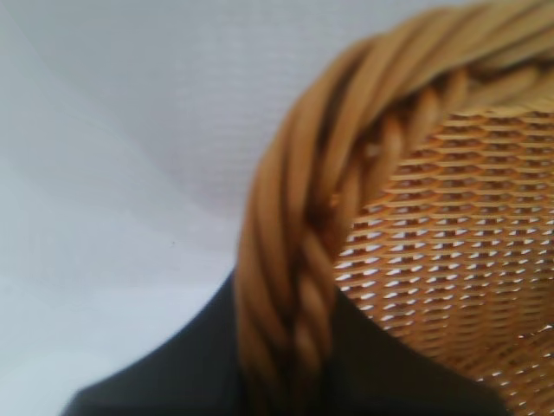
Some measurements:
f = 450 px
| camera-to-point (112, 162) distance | 20 centimeters |
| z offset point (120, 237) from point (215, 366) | 14 centimeters |
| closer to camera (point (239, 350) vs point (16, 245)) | point (239, 350) |
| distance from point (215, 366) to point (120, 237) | 16 centimeters |
